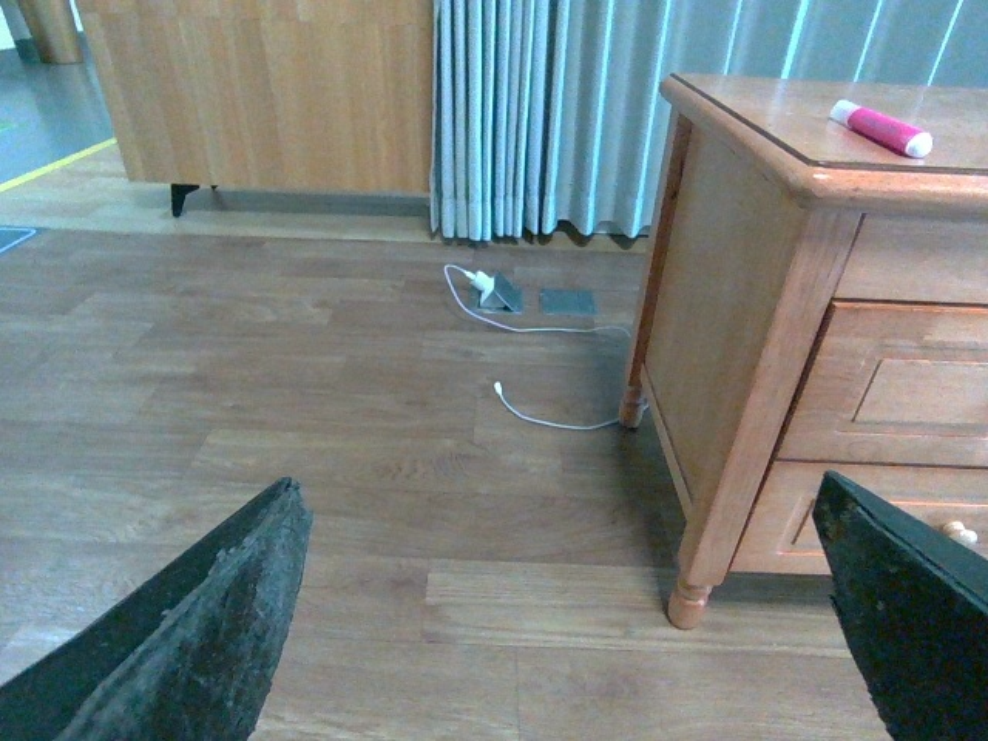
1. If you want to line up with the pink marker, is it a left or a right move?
right
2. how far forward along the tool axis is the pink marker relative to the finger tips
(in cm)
35.5
